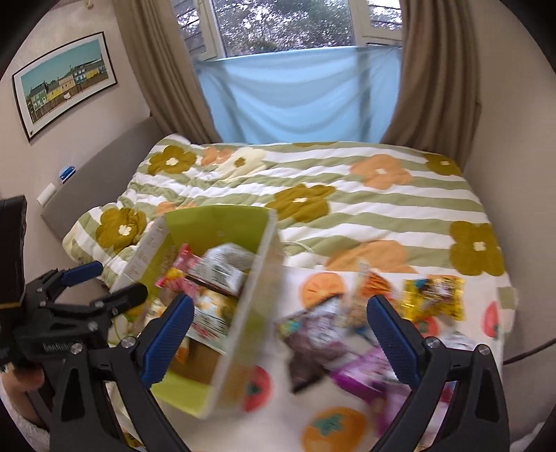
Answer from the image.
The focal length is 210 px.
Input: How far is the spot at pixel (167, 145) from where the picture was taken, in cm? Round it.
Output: 121 cm
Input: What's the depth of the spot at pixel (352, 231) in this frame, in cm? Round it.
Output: 69 cm
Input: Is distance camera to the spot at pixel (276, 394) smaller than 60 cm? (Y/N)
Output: Y
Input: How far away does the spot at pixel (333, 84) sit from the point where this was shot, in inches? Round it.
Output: 45 in
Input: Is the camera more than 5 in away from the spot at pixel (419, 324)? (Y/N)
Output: Y
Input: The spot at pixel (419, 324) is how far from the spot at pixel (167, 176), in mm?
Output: 1261 mm
